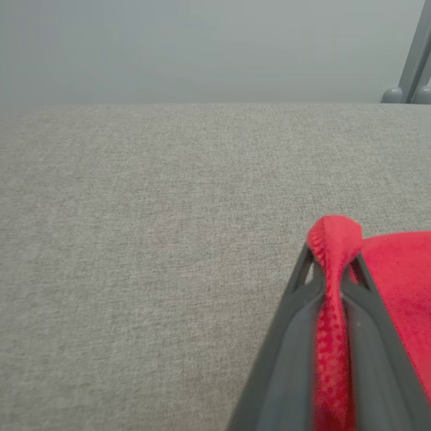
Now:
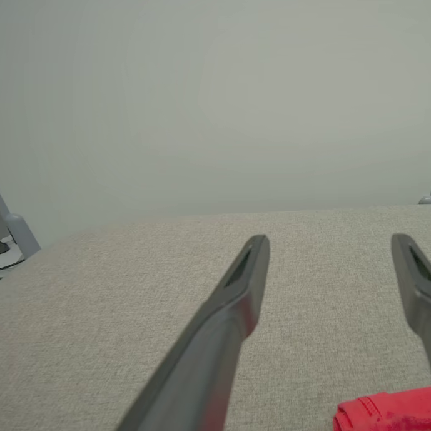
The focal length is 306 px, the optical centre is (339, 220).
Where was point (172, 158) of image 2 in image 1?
[12, 5]
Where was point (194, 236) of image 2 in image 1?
[29, 153]
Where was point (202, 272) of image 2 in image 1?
[36, 231]
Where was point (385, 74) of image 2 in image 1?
out of view
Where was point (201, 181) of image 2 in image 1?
[68, 45]
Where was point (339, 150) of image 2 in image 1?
[279, 11]
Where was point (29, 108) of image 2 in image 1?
out of view
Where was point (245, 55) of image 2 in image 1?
out of view
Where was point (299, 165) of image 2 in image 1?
[220, 29]
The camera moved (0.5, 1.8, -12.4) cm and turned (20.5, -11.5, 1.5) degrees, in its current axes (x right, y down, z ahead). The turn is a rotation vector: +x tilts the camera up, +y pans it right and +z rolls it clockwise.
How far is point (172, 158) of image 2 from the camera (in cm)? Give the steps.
In image 1: (12, 5)
Lens distortion: too large to triangulate
Estimated depth ≈ 64.6 cm
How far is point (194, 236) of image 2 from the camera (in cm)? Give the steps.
In image 1: (29, 153)
Lens distortion: too large to triangulate
Estimated depth ≈ 35.8 cm
